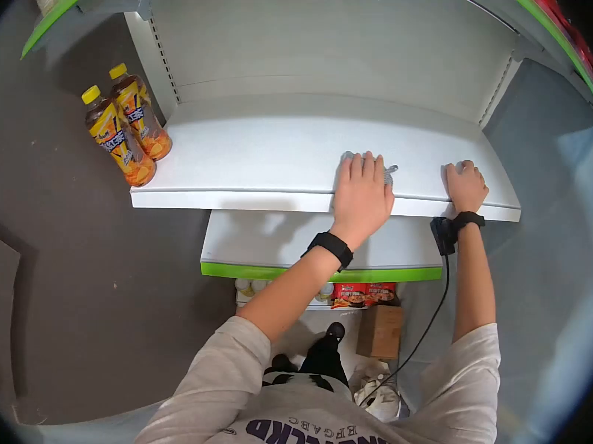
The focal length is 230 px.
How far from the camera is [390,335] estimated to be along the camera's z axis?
1009mm

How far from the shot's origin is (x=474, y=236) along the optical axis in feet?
0.891

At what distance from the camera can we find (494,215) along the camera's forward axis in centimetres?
42.9

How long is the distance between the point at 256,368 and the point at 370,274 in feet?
1.960

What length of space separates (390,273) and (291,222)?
0.395 meters

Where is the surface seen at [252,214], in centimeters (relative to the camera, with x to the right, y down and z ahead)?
(-15.6, -2.5, 80.0)

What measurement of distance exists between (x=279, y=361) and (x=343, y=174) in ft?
4.476

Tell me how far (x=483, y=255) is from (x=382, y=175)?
0.692ft

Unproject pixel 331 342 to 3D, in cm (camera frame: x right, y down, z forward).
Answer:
(22.1, 73.5, 124.4)

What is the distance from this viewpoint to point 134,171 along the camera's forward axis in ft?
1.070

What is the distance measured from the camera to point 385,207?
326 millimetres

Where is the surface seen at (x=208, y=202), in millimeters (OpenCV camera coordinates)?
(-150, -33, 371)

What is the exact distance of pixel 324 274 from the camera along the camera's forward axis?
0.298 metres

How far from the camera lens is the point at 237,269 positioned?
0.751 m

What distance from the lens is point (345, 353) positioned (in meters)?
1.198

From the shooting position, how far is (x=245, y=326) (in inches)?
10.15
